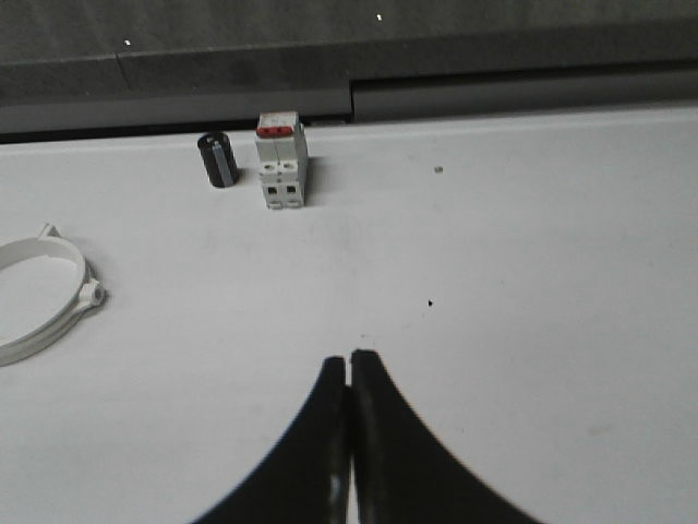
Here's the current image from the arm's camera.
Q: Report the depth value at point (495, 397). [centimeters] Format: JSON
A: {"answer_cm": 35.2}
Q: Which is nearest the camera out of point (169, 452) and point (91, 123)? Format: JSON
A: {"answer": "point (169, 452)"}
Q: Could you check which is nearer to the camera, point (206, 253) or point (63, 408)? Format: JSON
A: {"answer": "point (63, 408)"}
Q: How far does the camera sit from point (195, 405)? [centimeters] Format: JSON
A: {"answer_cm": 36.4}
